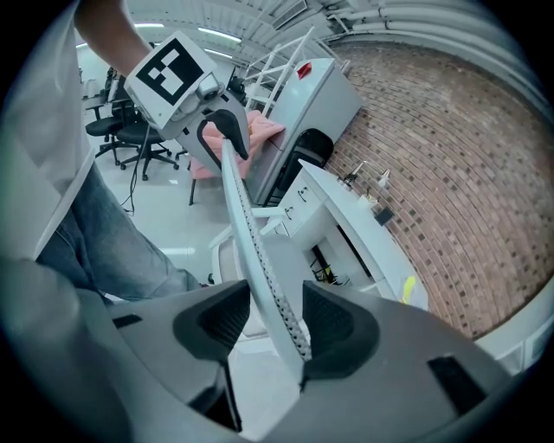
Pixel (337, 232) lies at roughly 110 centimeters from the camera.
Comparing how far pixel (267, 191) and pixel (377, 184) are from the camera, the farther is pixel (267, 191).
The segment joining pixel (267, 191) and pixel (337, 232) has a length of 80 centimeters.
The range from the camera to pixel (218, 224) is 110 centimeters.
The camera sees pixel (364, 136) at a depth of 97 centimeters.
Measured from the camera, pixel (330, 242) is 115 centimeters away.
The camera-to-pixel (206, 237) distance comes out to 97 centimeters.
